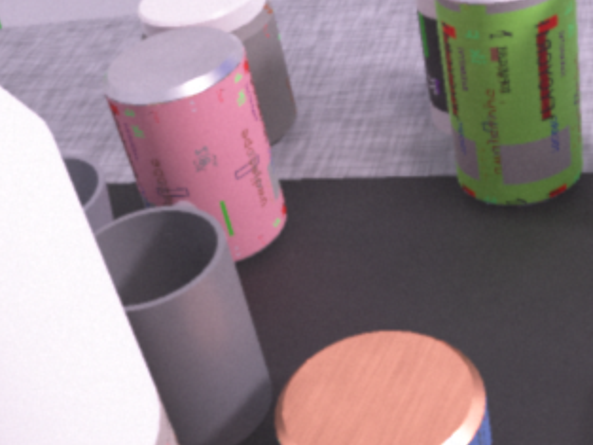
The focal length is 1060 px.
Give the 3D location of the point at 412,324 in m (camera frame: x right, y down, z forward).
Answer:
(0.055, 0.049, 0.503)

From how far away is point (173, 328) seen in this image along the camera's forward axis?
0.418 m

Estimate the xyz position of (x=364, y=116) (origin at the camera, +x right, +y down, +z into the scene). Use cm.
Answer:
(4.3, -6.6, 67.2)

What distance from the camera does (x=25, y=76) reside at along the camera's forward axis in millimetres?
830

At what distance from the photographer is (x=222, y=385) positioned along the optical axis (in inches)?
17.46

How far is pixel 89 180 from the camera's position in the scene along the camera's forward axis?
0.546 metres

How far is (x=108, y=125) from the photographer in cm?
73.4

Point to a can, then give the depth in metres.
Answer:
(512,69), 0.509 metres

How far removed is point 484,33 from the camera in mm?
501

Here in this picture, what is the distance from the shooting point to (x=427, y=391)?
1.368 ft

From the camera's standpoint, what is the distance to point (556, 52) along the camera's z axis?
510mm

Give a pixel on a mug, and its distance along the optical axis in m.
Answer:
[190,324], 0.420 m
